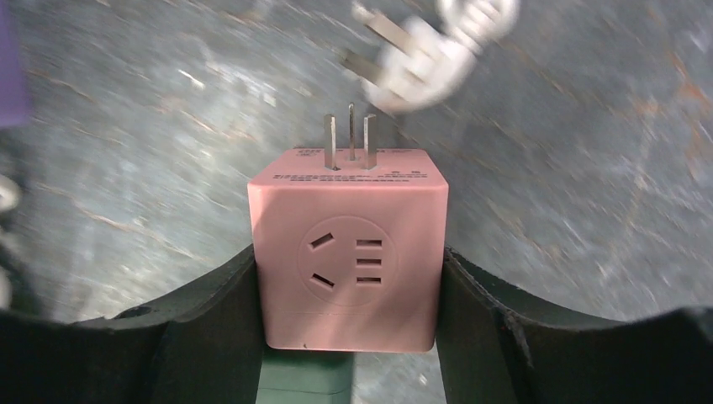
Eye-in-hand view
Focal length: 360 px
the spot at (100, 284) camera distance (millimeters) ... 189
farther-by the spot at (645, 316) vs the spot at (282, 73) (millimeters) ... 29
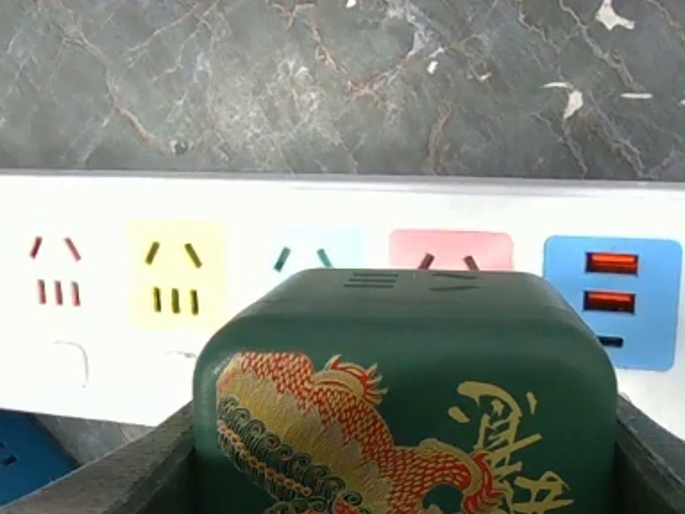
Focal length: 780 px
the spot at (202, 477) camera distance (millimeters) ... 106
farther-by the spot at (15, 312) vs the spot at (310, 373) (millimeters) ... 159
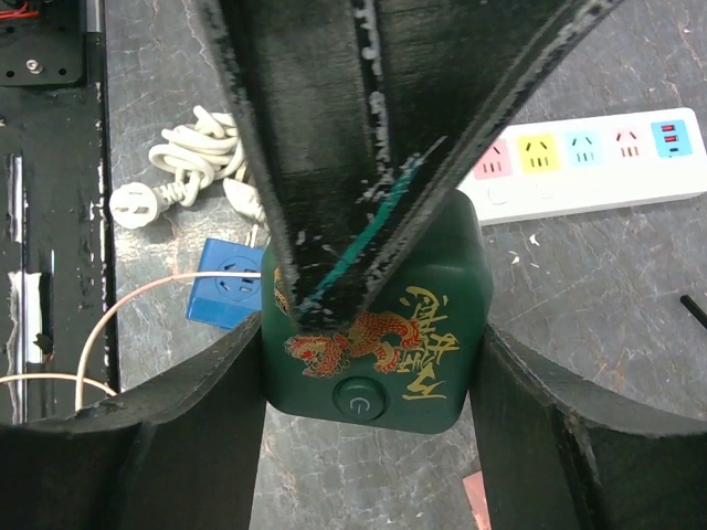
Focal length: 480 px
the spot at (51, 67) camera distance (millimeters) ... 404
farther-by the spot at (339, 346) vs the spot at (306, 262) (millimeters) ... 30
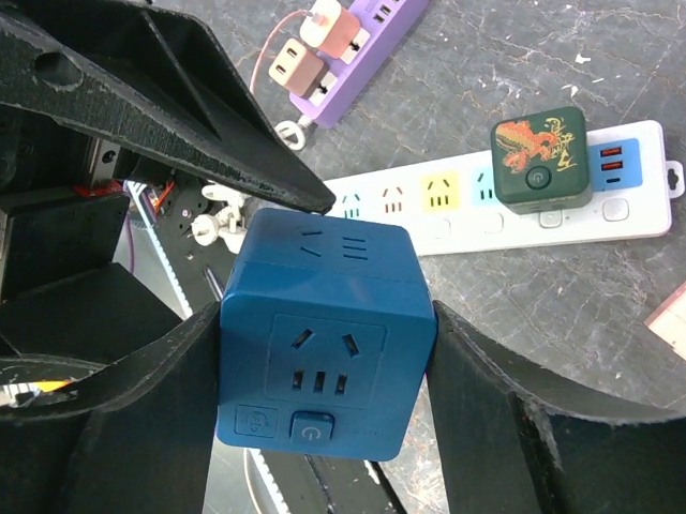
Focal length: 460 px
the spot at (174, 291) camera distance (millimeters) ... 585
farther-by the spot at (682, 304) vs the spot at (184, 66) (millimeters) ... 123
